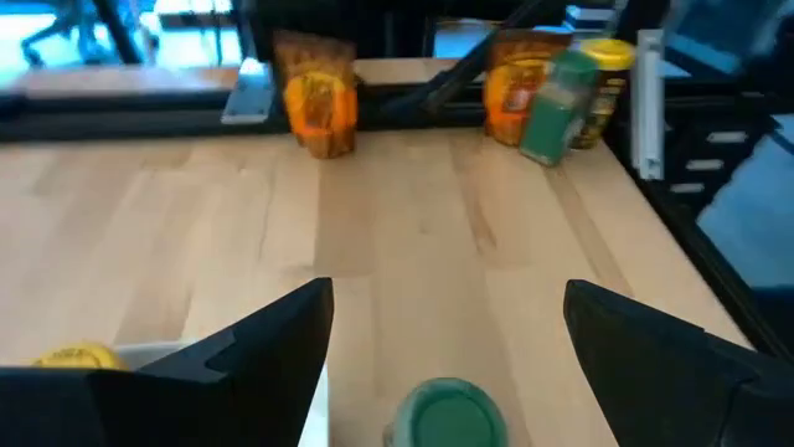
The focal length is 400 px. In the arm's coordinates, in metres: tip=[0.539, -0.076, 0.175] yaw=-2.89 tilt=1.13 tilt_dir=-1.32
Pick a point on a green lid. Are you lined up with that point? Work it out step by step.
Green lid: pixel (448, 415)
Where the gripper would land if lowered vertically: (424, 400)
Gap right in the picture ≈ 0.009 m
Gap up in the picture ≈ -0.004 m
Picture right, in the arm's axes = (cos(yaw), sin(yaw)) = (cos(-2.89), sin(-2.89)) = (-0.969, -0.249)
Picture up, in the arm's axes = (-sin(yaw), cos(yaw)) = (0.249, -0.969)
Move = gap right * picture right + gap up * picture up = 0.009 * (-0.969, -0.249) + (-0.004) * (0.249, -0.969) = (-0.010, 0.002) m
Target = tip + move = (0.539, -0.076) + (-0.010, 0.002) = (0.529, -0.074) m
Distance to move = sqrt((-0.010)^2 + 0.002^2) = 0.010 m
Lined up (within 0.02 m)? 0.010 < 0.02, so yes
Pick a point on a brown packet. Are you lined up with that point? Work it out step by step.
Brown packet: pixel (315, 57)
Where the gripper would land if lowered vertically: (424, 400)
Gap right in the picture ≈ -0.089 m
Gap up in the picture ≈ 0.305 m
Picture right, in the arm's axes = (cos(yaw), sin(yaw)) = (cos(-2.89), sin(-2.89)) = (-0.969, -0.249)
Picture up, in the arm's axes = (-sin(yaw), cos(yaw)) = (0.249, -0.969)
Move = gap right * picture right + gap up * picture up = -0.089 * (-0.969, -0.249) + 0.305 * (0.249, -0.969) = (0.162, -0.273) m
Target = tip + move = (0.539, -0.076) + (0.162, -0.273) = (0.701, -0.349) m
Distance to move = sqrt(0.162^2 + (-0.273)^2) = 0.317 m
Lined up (within 0.02 m)? 0.317 >= 0.02, so no
